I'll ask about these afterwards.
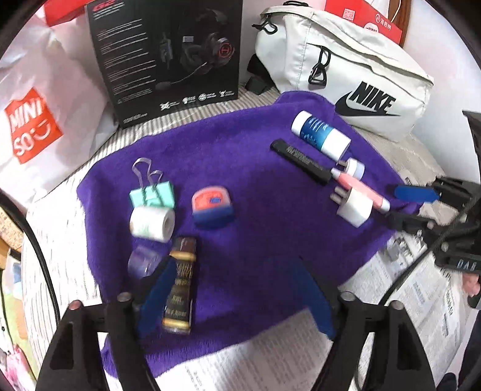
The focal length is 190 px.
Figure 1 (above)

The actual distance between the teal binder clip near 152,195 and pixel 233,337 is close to 14cm.
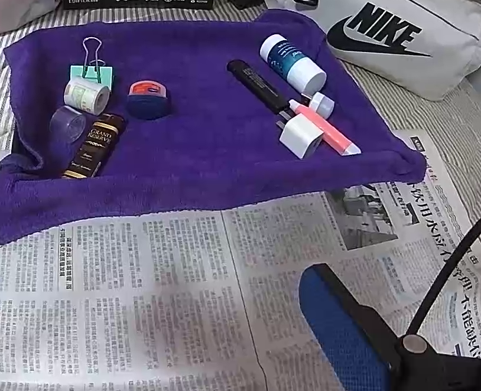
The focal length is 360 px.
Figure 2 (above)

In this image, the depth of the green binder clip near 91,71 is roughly 31cm.
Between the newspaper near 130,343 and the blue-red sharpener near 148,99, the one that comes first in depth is the newspaper.
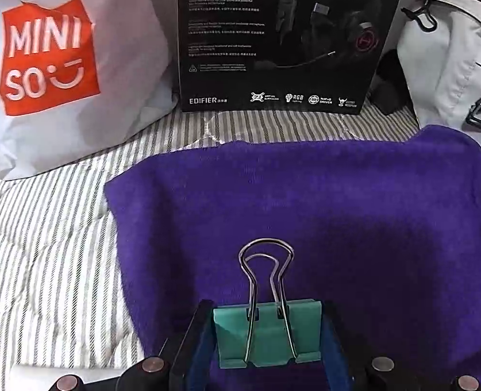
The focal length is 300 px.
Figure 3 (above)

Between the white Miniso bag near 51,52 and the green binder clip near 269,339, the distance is 22cm.
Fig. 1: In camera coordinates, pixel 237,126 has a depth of 22cm.
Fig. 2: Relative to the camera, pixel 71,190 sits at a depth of 22cm.
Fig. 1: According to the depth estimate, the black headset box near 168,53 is 20cm from the camera.
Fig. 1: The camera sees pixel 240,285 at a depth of 14cm.
